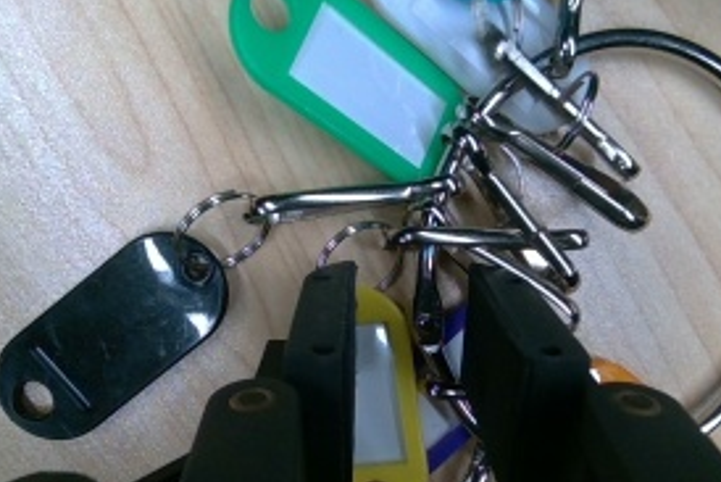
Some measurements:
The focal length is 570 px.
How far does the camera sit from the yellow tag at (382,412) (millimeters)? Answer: About 95 millimeters.
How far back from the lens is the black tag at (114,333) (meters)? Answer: About 0.105 meters.
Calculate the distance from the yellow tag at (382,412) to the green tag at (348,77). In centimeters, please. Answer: About 5.8 centimeters.
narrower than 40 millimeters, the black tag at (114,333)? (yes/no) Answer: Yes.
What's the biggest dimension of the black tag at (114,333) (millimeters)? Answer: About 49 millimeters.
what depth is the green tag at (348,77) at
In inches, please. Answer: About 4.0 inches.
